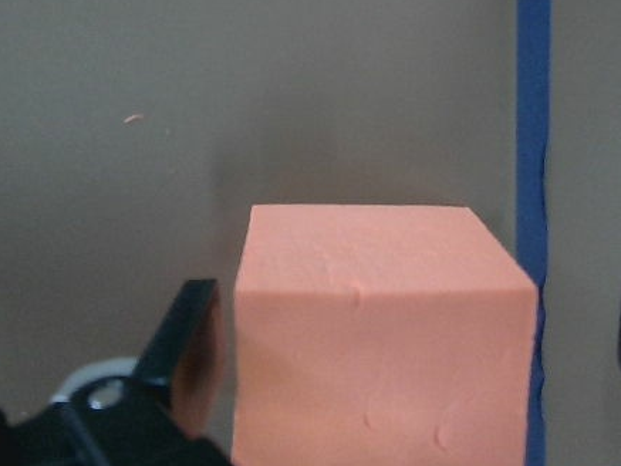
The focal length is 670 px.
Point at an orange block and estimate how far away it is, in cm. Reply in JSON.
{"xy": [385, 317], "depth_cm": 13.2}
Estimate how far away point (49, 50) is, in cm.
17.3
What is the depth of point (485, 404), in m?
0.14
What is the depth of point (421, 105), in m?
0.19
